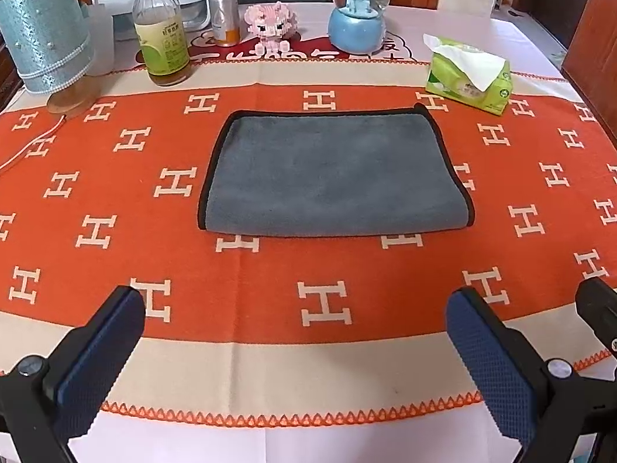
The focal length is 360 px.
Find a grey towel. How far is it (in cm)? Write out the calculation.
Pixel: (335, 171)
Edges: (205, 177), (454, 168)
Size in the image = sqrt((454 - 205)^2 + (177 - 168)^2) = 249 px
Real size: about 29.7 cm
Depth = focal length * real size / size in the image = 360 * 29.7 / 249 = 42.9 cm
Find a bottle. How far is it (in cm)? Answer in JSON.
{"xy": [162, 25], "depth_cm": 45.8}
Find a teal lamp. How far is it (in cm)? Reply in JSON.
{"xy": [42, 34], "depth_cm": 37.9}
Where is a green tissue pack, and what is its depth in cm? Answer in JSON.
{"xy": [468, 79], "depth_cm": 46.6}
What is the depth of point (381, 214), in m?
0.370
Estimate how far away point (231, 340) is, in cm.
30.8
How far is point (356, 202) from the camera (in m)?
0.382
